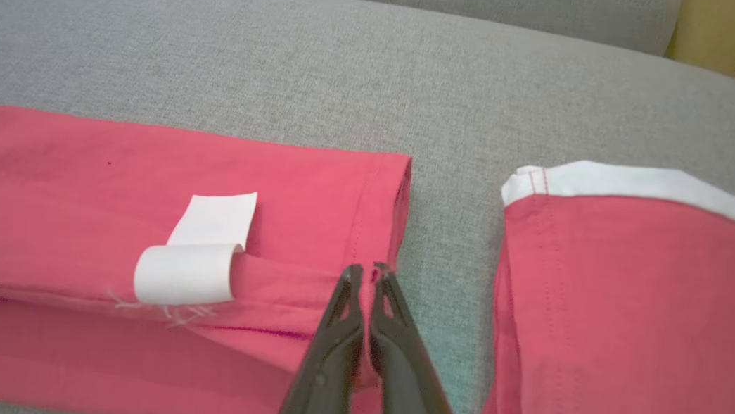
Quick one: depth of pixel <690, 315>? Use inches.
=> 4.3
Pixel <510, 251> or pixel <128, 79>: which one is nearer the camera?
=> pixel <510, 251>
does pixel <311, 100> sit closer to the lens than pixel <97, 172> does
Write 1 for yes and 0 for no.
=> 0
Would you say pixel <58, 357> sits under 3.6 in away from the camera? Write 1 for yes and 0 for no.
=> 0
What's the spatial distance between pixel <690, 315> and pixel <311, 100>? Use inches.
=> 7.6
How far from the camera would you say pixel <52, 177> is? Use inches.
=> 6.1
